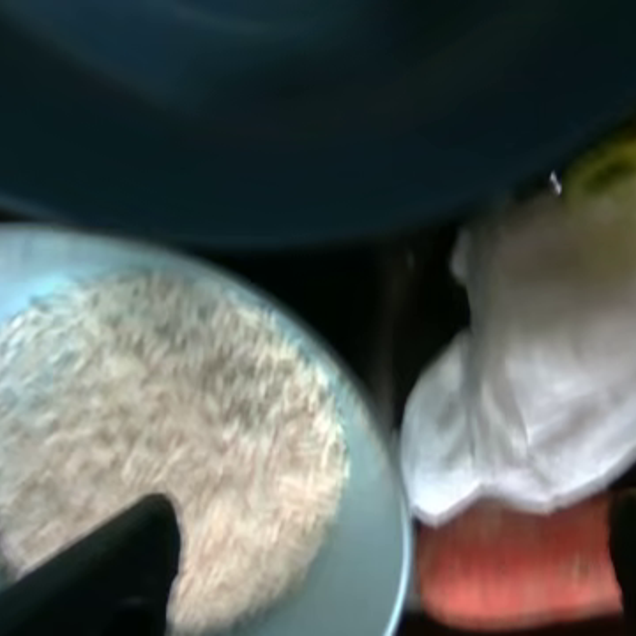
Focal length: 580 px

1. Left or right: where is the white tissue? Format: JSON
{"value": "right"}
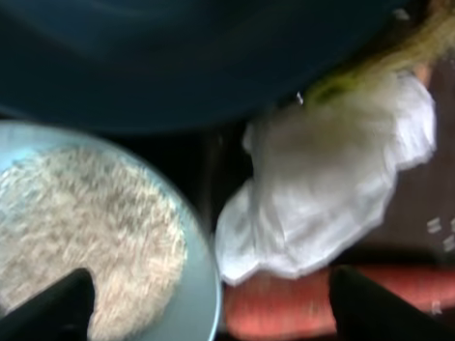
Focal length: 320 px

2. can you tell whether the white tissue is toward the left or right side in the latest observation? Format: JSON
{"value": "right"}
